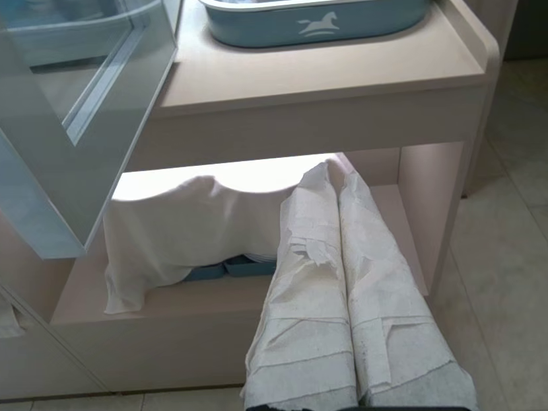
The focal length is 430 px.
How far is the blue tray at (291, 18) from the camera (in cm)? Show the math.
Actual size ≈ 31.0 cm
Edges: (207, 18), (422, 18)
Apparent size = 422 − 207 = 215 px
Depth = focal length × actual size / apparent size = 430 × 31.0 / 215 = 62.0 cm
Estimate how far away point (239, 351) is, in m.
1.024
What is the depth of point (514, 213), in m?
1.491
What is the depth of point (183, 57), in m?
0.615
